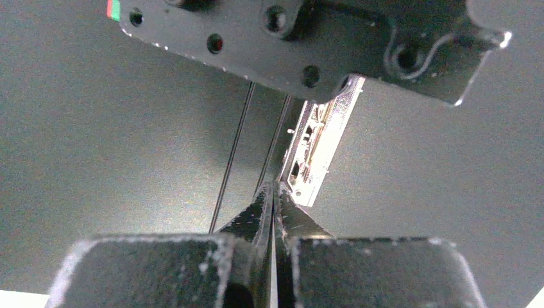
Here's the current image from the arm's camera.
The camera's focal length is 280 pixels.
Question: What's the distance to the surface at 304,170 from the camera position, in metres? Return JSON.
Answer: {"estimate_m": 0.154}

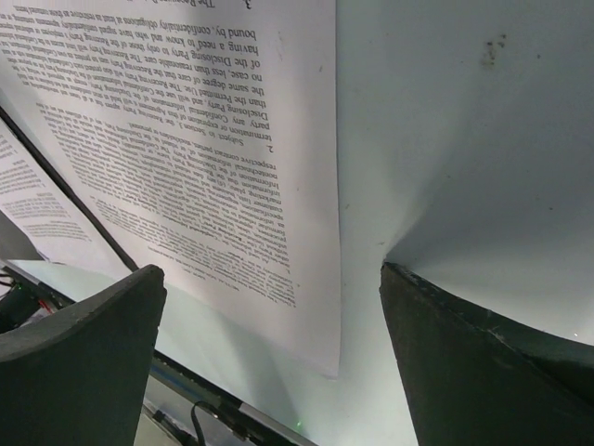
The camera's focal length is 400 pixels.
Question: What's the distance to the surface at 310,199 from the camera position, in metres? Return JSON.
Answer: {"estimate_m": 0.146}

